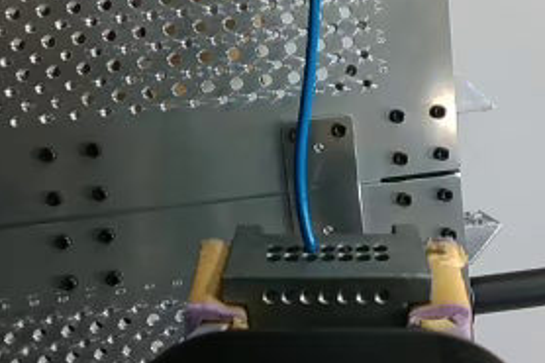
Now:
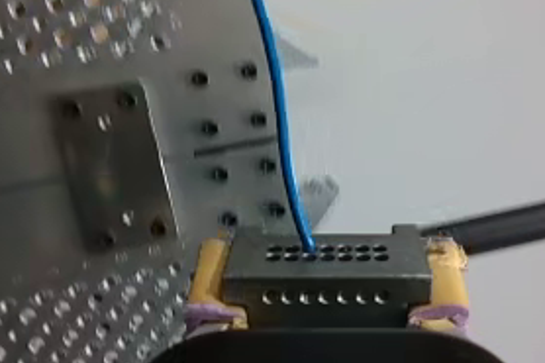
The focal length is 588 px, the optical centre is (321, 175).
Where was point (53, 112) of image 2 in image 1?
[281, 138]
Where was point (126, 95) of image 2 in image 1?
[339, 125]
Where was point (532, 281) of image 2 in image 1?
out of view
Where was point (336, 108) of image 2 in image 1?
[503, 148]
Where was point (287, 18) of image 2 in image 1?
[469, 69]
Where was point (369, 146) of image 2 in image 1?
[529, 183]
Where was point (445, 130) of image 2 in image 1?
out of view
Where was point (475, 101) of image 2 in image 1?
out of view
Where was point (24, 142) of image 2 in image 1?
[254, 159]
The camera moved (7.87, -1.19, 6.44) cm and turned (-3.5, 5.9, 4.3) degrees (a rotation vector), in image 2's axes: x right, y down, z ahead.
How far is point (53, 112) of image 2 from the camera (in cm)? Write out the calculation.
In image 1: (281, 138)
Lens distortion: small
Without the rotation = (281, 138) rotated by (3.5, -5.9, -4.3) degrees = (215, 107)
Disparity in x = 215 - 53 = 162 px
Pixels from centre = 215 - 321 = -106 px
Depth = (focal length * move right - pixels from centre * move ahead) / disparity = (588 * 7.87 - (-106) * 6.44) / 162 = (4627.56 - (-682.64)) / 162 = 5310.2 / 162 = 32.8 cm
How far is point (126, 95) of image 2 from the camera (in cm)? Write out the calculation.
In image 1: (339, 125)
Lens distortion: small
Without the rotation = (339, 125) rotated by (3.5, -5.9, -4.3) degrees = (273, 89)
Disparity in x = 273 - 126 = 147 px
Pixels from centre = 273 - 321 = -48 px
Depth = (focal length * move right - pixels from centre * move ahead) / disparity = (588 * 7.87 - (-48) * 6.44) / 147 = (4627.56 - (-309.12)) / 147 = 4936.68 / 147 = 33.6 cm
